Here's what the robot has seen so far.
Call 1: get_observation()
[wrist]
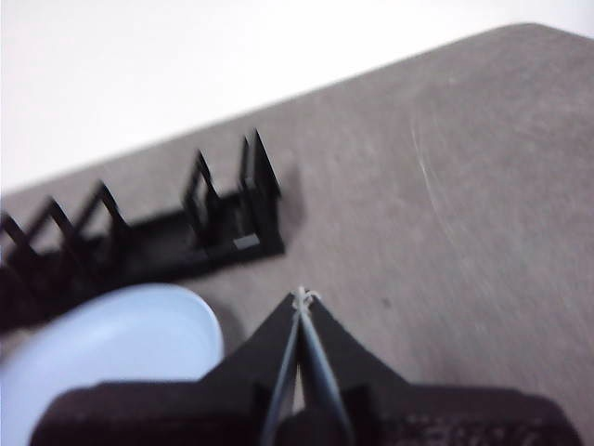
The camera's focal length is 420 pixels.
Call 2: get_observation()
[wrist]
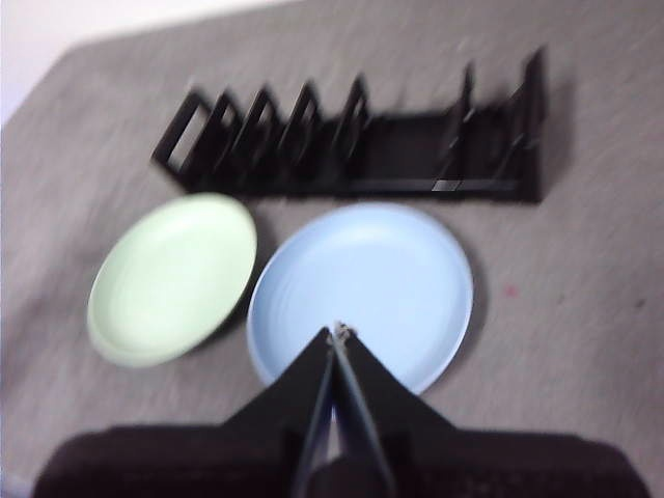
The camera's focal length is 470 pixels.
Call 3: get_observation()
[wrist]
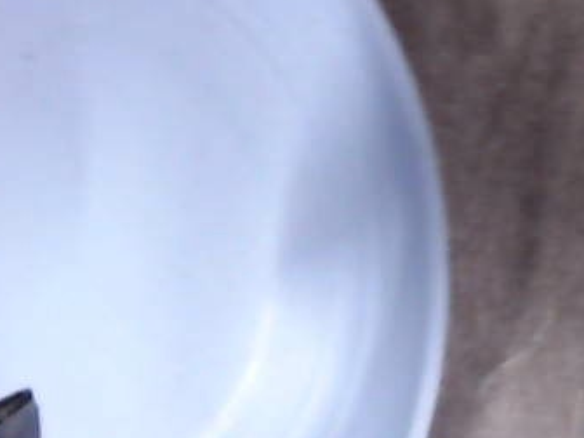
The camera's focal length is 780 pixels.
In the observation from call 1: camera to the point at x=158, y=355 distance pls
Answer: Roughly 32.4 cm from the viewpoint.
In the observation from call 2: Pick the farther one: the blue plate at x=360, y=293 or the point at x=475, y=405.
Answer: Probably the blue plate at x=360, y=293.
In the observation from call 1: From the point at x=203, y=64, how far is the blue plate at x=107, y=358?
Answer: My estimate is 52.1 cm.
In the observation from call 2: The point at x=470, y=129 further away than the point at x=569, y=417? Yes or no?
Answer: Yes
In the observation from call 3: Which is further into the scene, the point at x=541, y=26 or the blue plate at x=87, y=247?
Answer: My answer is the blue plate at x=87, y=247.
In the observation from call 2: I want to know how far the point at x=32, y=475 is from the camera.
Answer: 44.5 cm or so.
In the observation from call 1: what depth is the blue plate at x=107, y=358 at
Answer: Maybe 33.9 cm.
